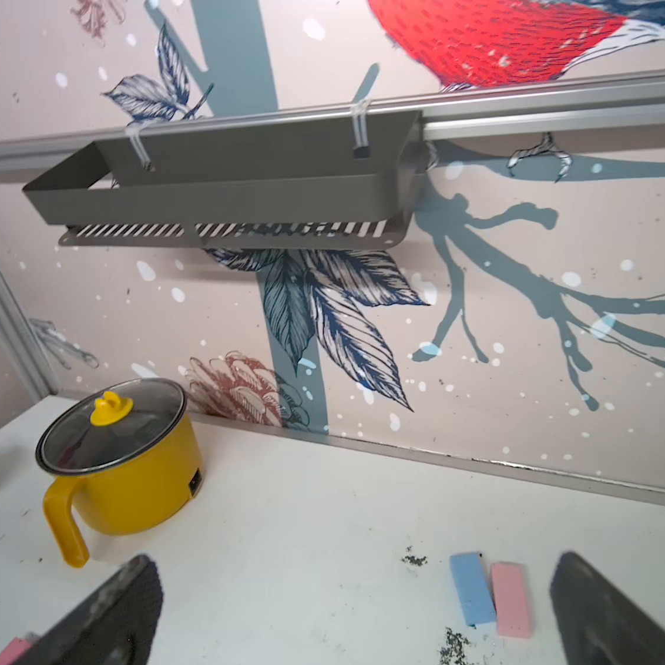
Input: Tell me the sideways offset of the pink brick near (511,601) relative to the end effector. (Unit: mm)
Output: 153 mm to the right
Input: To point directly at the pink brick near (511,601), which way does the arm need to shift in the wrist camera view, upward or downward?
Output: down
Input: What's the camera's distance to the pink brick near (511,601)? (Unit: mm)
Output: 391 mm
